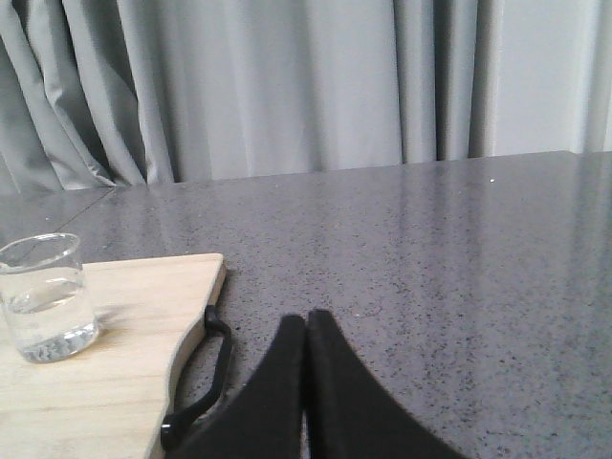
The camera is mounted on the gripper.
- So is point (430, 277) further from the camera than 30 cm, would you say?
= yes
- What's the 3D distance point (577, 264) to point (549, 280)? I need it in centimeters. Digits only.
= 3.9
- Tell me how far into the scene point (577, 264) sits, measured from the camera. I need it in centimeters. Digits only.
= 36.6
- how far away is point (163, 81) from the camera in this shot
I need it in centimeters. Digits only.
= 67.9
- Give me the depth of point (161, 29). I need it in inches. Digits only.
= 26.0
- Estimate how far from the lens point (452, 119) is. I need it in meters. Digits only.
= 0.684
